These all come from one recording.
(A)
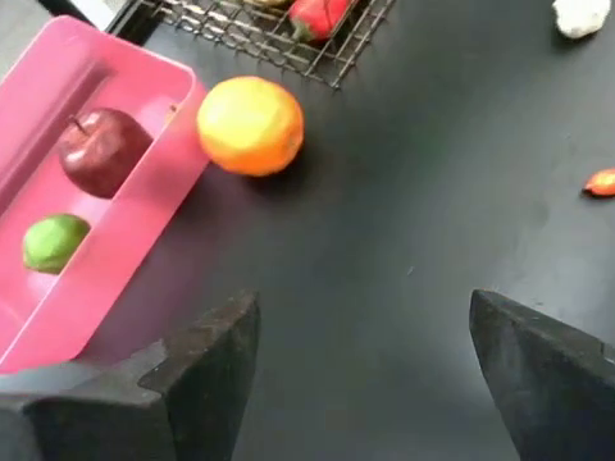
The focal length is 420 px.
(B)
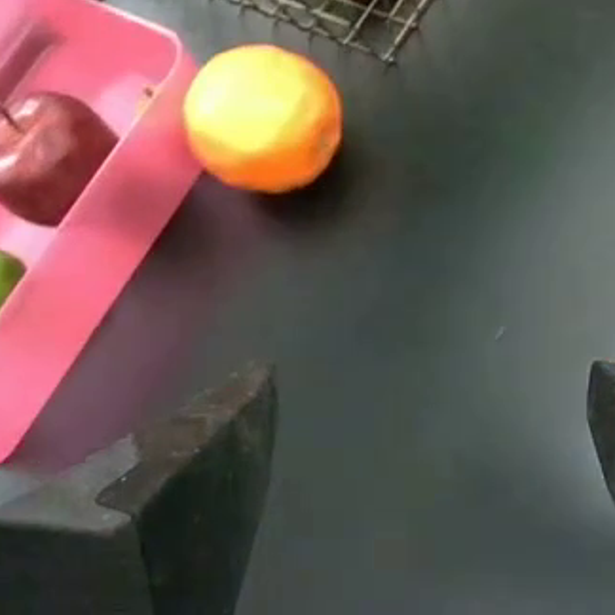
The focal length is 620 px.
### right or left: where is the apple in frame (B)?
Left.

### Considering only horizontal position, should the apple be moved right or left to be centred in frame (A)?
Right.

